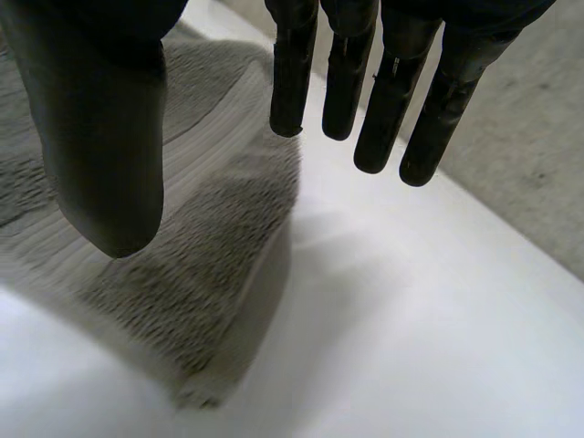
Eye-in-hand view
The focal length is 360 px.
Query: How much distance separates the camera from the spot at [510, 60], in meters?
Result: Roughly 0.493 meters from the viewpoint.
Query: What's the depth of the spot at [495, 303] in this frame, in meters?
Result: Around 0.347 meters.
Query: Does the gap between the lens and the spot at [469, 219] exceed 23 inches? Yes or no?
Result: no
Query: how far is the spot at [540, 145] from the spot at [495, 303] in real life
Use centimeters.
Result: Looks like 26.6 centimeters.
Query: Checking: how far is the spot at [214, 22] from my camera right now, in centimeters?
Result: It's about 63.6 centimeters away.
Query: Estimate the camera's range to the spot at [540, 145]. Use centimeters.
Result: Roughly 48.3 centimeters from the viewpoint.
